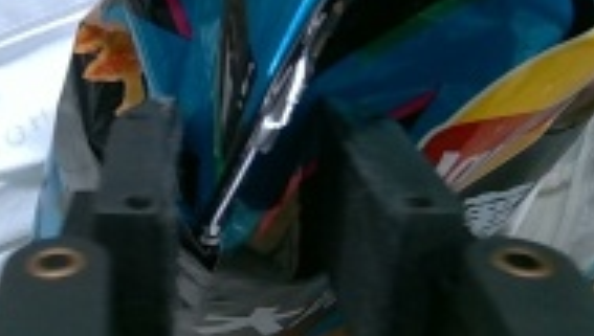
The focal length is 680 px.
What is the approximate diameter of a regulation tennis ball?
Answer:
A regulation tennis ball is approximately 6.7 centimetres in diameter.
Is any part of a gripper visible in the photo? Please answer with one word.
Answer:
Yes
does the snack bag located at 457,7 exceed 200 mm in distance from the camera
Answer:
nope
Is pixel 510,95 more in the foreground than pixel 48,259?
Answer:
nope
In three-dimensional space, how far apart are the snack bag located at 457,7 and pixel 190,287? Roughly is fine.
Answer:
~61 mm
I'd like the distance from the camera to pixel 268,281. Roughly is fine.
Answer:
~118 mm
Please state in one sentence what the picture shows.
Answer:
The picture shows a close view of a dark two-jawed gripper positioned over glossy, brightly coloured packaging.
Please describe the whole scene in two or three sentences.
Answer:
Two dark gripper jaws extend into the view from the lower part of the frame, pointing toward a crowded group of shiny, colourful packages. One package is largely blue and black, while another at the right has yellow and red areas. A pale white surface is visible at the upper left.
